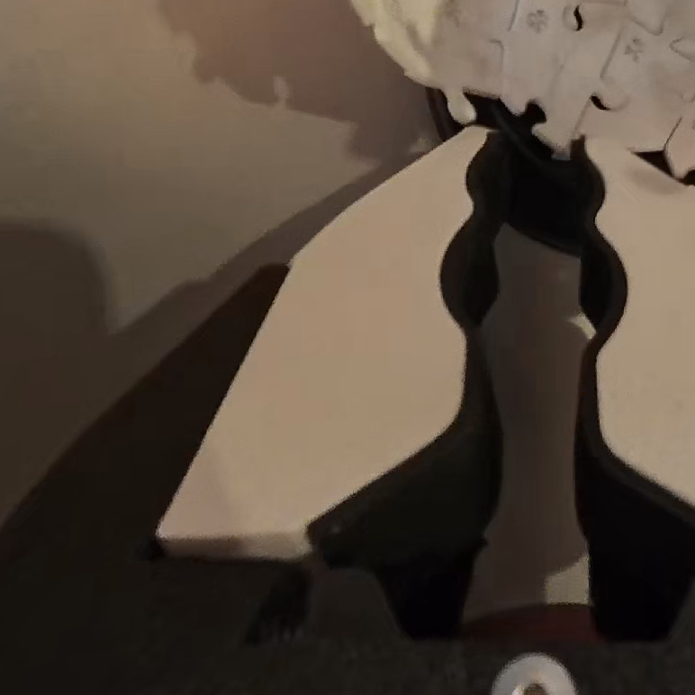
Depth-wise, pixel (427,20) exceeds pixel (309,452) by 0.032 m.
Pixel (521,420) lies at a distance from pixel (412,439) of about 0.080 m.
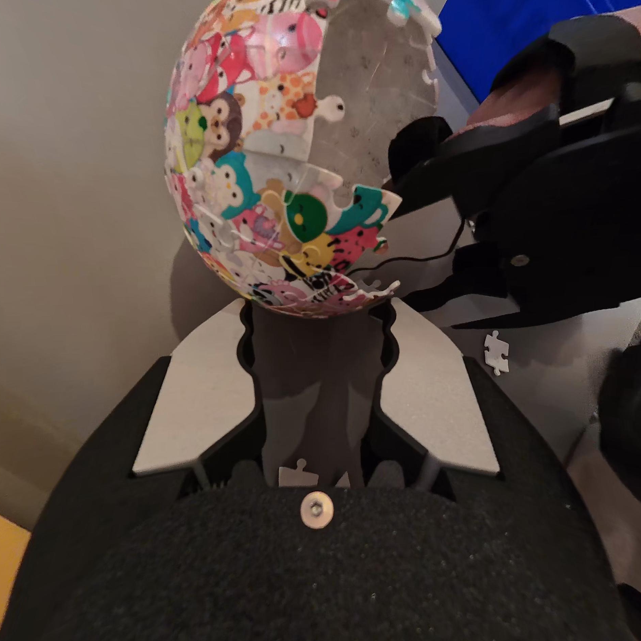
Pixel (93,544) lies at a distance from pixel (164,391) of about 0.035 m.
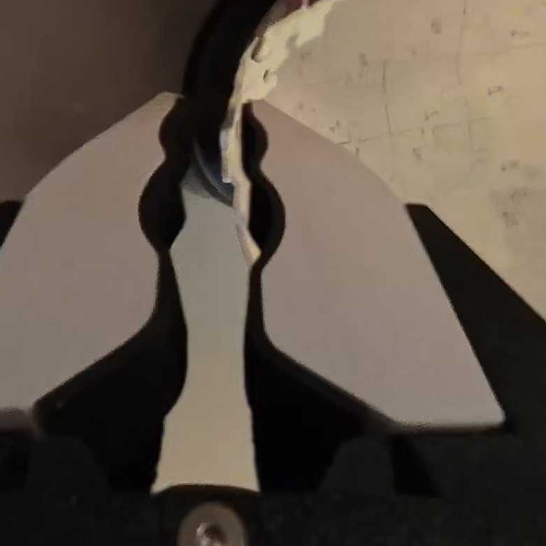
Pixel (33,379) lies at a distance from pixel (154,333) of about 0.015 m.
